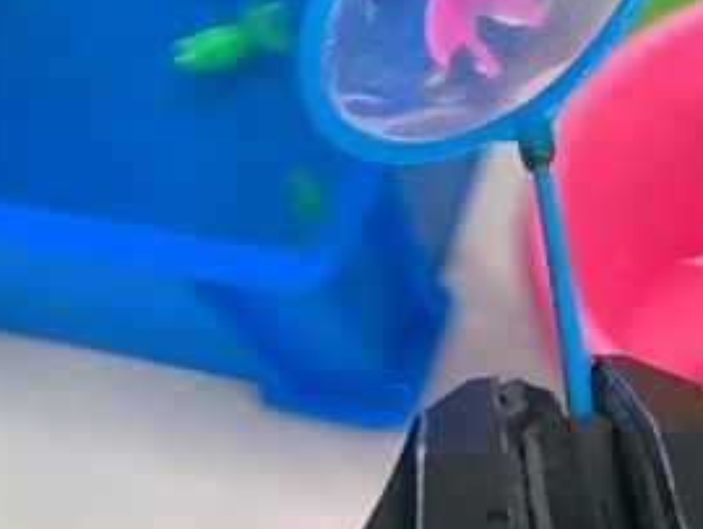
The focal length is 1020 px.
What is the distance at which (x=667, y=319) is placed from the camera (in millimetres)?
253

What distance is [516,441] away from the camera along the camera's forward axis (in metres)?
0.074

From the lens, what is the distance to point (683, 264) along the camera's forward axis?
257 mm

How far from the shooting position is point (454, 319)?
0.293 m

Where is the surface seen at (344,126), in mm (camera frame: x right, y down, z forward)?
(-1, -24, 183)

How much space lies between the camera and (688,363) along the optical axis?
0.808 feet

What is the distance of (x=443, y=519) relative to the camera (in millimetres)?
65

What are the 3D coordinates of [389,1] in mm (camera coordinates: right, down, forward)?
(7, -47, 189)

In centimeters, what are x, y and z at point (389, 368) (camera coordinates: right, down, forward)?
(1.1, 2.8, 27.5)

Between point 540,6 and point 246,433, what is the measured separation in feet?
0.567

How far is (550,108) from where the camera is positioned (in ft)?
0.573

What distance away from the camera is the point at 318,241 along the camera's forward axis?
0.236 m

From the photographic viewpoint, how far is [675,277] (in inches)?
10.10
